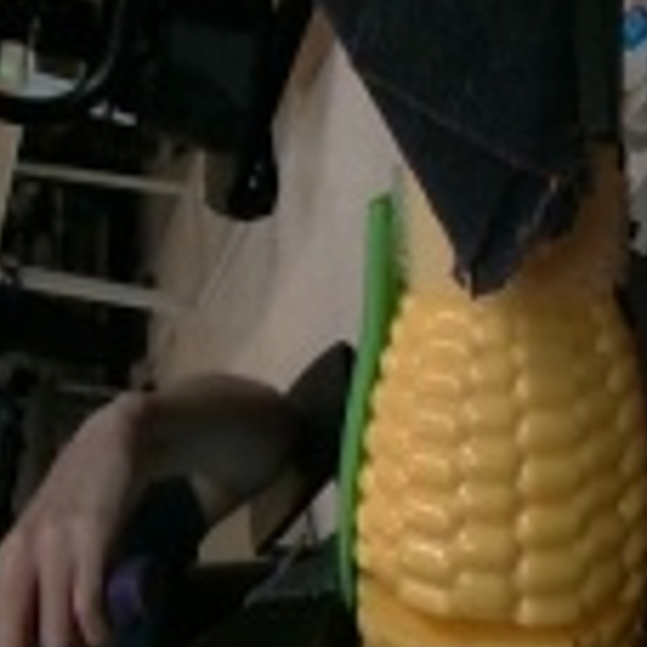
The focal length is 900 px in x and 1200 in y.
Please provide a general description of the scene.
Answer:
A large yellow object shaped like an ear of corn fills the right side of the view, with a green strip along its left edge and a dark, pointed piece above it. At the lower left, a person's hand is near a dark object. The background is dim and blurry, with dark shapes and pale bars.
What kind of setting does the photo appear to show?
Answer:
The photo appears to show a dimly lit, cluttered indoor space.
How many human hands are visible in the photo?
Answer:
One hand.
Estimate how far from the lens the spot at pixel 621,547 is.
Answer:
9.3 cm
